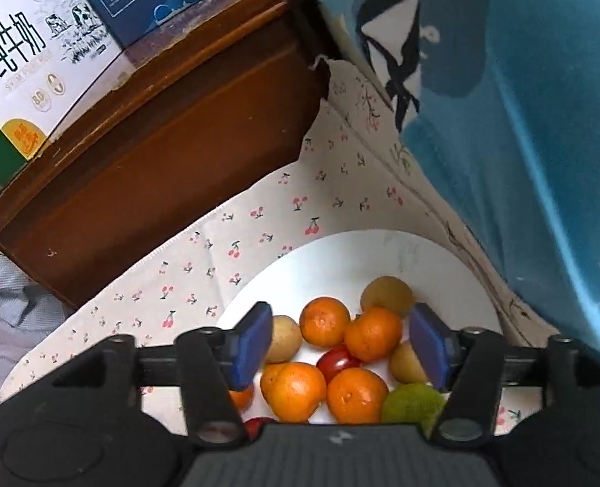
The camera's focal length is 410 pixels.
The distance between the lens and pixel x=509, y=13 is 6.0cm.
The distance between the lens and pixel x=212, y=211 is 40.4cm.
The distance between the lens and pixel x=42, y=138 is 35.9cm.
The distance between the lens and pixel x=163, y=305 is 36.4cm.
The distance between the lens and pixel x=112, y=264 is 45.8cm.
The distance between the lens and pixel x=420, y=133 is 14.3cm.
